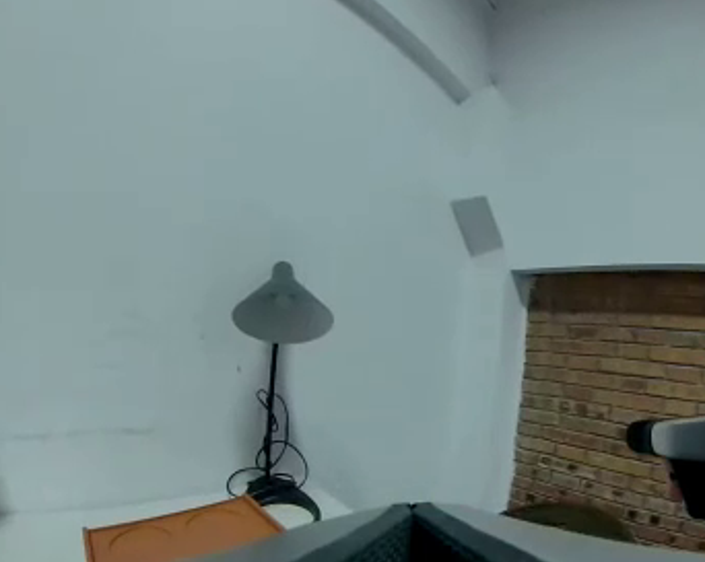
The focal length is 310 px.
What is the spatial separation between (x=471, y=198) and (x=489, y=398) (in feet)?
2.400

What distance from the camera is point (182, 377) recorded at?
0.552 meters

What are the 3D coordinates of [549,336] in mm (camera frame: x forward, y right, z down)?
(1065, 772, 194)

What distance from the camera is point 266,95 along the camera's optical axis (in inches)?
28.23

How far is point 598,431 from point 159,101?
1561 millimetres

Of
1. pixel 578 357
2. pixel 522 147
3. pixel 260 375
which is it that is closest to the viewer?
pixel 260 375

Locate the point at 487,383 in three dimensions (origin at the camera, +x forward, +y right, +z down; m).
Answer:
(1.017, 0.489, 0.365)

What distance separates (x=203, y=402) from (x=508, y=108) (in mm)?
1521

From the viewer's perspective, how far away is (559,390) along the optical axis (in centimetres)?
97.5

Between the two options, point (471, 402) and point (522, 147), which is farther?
point (522, 147)

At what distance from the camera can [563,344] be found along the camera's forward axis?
1.012 m

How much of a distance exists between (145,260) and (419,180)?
0.830 meters

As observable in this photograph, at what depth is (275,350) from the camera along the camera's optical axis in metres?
0.604

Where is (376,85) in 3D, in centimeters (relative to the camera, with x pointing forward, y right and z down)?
(94.9, 5.8, -62.2)

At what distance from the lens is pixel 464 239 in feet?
3.910

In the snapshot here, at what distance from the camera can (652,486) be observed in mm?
607

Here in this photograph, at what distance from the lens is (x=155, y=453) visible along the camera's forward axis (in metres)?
0.492

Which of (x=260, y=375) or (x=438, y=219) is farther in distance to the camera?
(x=438, y=219)

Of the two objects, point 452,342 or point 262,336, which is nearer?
point 262,336

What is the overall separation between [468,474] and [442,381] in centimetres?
39.6

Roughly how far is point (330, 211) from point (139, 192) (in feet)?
1.405

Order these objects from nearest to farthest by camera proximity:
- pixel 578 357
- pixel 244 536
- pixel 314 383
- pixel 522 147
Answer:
pixel 244 536 < pixel 314 383 < pixel 578 357 < pixel 522 147

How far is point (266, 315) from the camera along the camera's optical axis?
45.4cm
